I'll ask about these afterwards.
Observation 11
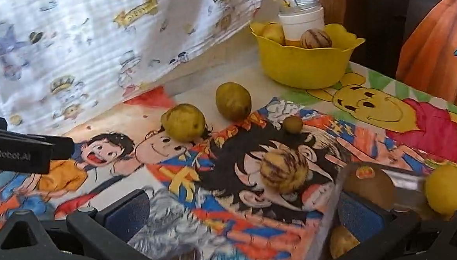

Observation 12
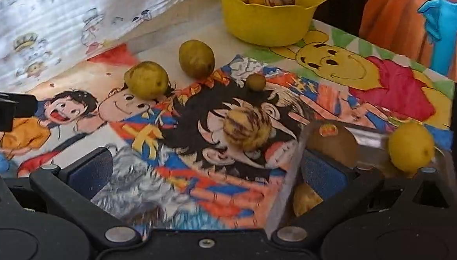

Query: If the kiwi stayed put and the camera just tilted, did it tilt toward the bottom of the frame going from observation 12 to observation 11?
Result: no
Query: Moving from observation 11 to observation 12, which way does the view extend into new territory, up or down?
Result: down
